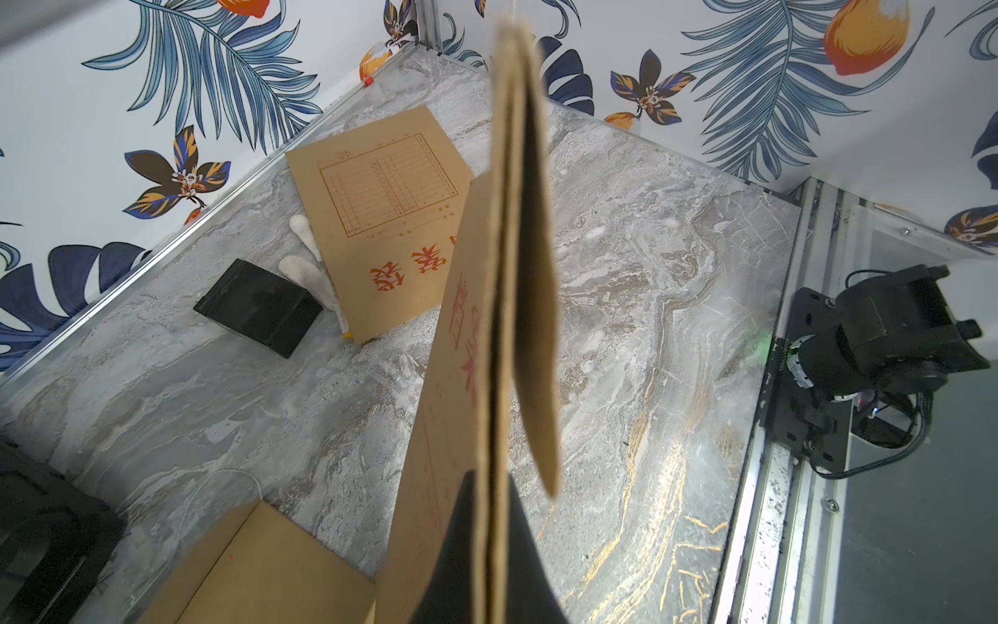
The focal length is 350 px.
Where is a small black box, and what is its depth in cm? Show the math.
Position in the image: (254, 302)
Opposite edges: (216, 282), (307, 329)
Size in pixels = sqrt((307 - 216)^2 + (329 - 282)^2) = 102 px
Physical size ≈ 11.0 cm
Depth = focal length * physical size / size in pixels = 350 * 11.0 / 102 = 37.7 cm
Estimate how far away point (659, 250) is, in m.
0.482
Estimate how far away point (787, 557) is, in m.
0.328
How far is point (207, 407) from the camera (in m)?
0.375
